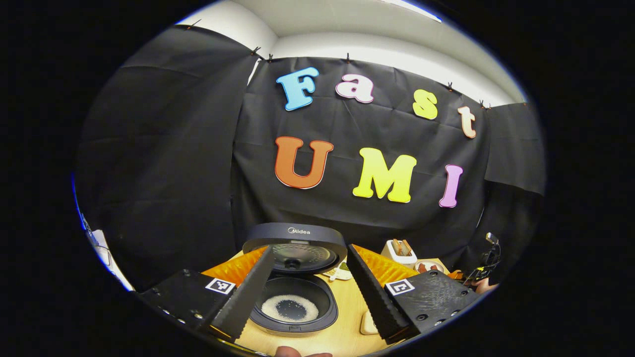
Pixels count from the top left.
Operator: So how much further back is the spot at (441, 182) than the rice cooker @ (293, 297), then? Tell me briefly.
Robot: It's 37.2 centimetres farther away.
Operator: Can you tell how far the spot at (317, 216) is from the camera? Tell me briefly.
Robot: Somewhere near 83.2 centimetres.
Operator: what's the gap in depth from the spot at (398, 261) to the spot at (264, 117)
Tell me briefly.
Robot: Roughly 38.1 centimetres farther from the camera.
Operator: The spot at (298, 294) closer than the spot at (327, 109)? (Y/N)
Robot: Y
